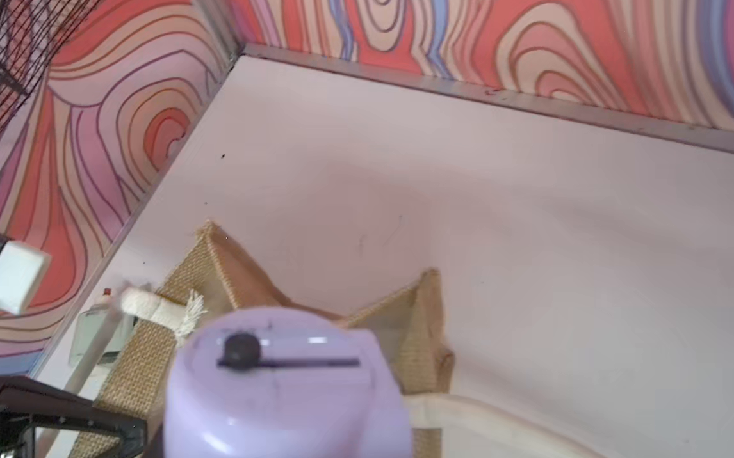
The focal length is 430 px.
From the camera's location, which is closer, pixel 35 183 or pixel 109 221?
pixel 35 183

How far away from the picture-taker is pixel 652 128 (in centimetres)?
51.6

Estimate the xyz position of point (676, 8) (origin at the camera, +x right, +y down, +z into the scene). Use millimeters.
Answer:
(250, -175, 420)

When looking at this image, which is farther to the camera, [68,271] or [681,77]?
[68,271]

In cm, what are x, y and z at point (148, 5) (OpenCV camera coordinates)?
(-29.4, -28.4, 51.7)

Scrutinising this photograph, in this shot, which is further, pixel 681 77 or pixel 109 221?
pixel 109 221

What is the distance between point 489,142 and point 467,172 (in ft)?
0.15

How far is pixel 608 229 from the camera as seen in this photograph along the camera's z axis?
18.89 inches

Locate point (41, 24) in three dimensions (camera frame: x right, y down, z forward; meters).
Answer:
(-0.359, -0.212, 0.399)

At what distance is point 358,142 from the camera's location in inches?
22.09

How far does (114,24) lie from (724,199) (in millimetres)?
675

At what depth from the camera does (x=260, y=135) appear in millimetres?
589

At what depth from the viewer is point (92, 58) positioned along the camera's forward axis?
0.47 m

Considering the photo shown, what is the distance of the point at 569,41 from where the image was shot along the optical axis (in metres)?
0.47

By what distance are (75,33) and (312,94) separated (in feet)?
1.04

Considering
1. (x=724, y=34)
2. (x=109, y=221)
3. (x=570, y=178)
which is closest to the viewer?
(x=724, y=34)

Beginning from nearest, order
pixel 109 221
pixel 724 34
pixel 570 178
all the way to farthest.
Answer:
pixel 724 34 < pixel 570 178 < pixel 109 221

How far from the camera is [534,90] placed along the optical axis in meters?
0.54

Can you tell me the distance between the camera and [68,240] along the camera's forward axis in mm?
529

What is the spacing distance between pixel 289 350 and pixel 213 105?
62.5cm

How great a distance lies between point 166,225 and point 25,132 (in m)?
0.20

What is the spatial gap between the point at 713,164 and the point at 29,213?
74.6 cm

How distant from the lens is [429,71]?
22.68 inches
